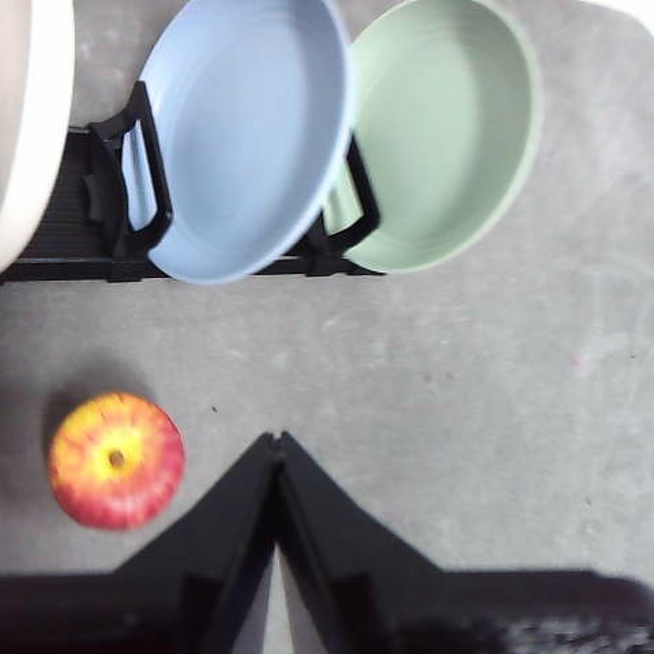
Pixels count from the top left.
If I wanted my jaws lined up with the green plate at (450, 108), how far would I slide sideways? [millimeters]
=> 127 millimetres right
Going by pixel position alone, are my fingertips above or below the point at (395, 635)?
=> Above
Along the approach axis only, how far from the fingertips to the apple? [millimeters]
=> 176 millimetres
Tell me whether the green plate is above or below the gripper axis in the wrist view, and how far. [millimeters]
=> 63 millimetres up
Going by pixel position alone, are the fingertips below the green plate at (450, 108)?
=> Yes
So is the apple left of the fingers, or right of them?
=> Left
